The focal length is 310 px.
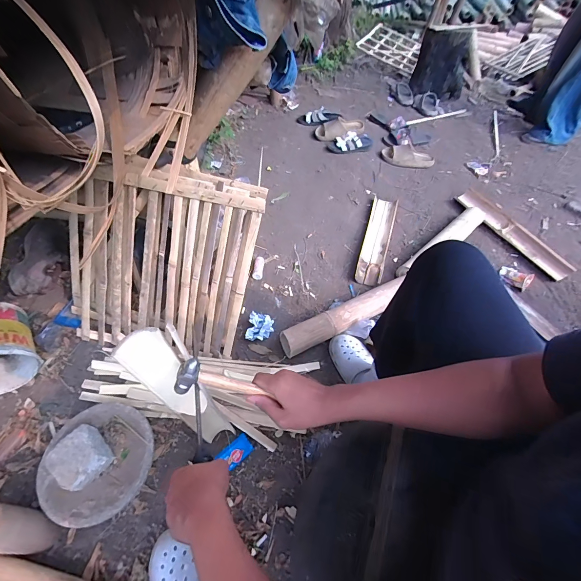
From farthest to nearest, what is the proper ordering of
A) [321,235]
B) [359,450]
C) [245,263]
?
1. [321,235]
2. [245,263]
3. [359,450]

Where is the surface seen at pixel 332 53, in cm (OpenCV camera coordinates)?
(27.6, -155.8, 199.4)

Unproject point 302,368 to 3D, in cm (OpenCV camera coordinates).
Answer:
(3.3, 23.3, 91.9)

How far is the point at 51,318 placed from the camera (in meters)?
0.958

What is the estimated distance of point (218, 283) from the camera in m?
0.822

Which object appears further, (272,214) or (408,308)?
(272,214)

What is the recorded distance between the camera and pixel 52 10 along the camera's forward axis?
52.2 cm

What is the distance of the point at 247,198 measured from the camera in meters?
0.752

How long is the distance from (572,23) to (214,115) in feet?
6.373

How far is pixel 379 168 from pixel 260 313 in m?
1.014

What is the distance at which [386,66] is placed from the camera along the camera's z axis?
6.953 ft

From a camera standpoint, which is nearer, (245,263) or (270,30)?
(270,30)

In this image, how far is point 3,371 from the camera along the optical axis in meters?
0.839

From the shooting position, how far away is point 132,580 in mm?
638

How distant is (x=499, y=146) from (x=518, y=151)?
102 mm

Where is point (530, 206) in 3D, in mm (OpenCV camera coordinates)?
(1098, -388, 1428)

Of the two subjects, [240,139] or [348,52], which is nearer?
[240,139]

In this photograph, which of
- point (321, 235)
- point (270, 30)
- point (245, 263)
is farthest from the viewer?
point (321, 235)

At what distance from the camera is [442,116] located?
1821mm

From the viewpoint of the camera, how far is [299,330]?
913 mm

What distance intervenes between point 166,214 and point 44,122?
1.503 ft

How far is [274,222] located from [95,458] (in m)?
0.975

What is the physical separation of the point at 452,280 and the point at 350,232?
70.3 cm
